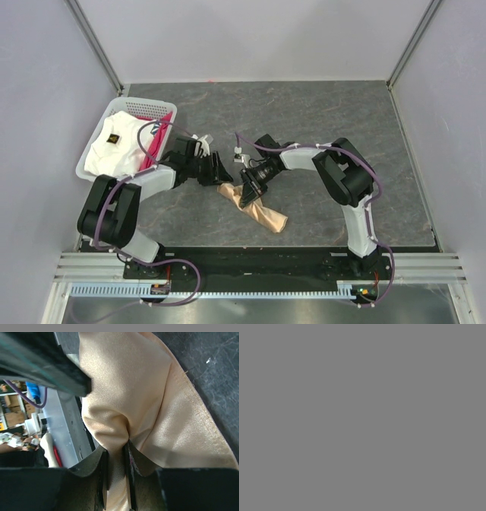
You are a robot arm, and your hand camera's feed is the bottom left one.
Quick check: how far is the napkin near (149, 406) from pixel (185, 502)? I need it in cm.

Around 8.6 cm, point to point.

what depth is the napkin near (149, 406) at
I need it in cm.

The napkin near (149, 406) sits about 11.1 cm away.

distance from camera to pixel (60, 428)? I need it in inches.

Roughly 18.4 in from the viewpoint.

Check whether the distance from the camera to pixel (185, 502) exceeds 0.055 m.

no

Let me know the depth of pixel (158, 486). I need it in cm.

That's 4.2 cm.

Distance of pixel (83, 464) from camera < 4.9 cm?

no

